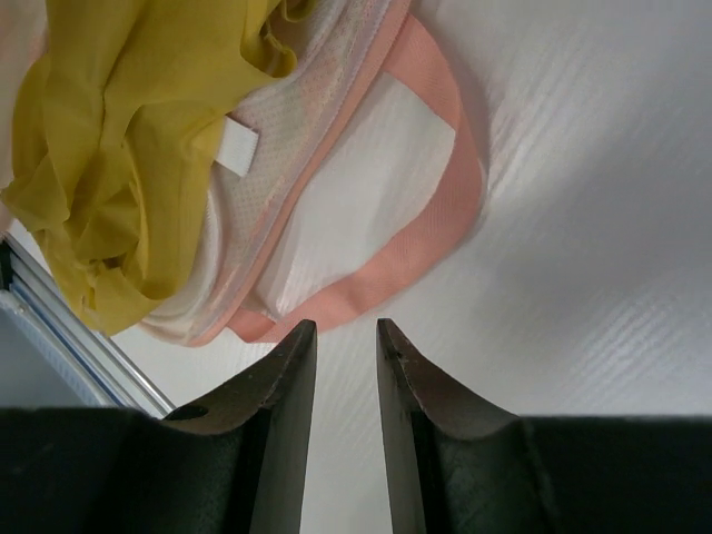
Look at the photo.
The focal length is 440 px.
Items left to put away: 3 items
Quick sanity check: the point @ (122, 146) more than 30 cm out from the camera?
No

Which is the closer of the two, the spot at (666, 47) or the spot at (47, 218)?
The spot at (666, 47)

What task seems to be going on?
Possibly handling laundry

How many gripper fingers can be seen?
Two fingers

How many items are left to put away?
There are 3 items left to put away.

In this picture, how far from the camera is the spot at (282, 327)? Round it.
24 cm

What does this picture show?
A dark two-fingered gripper points at a white surface where a mustard-yellow cloth lies on a pink mesh item with a pink strap.

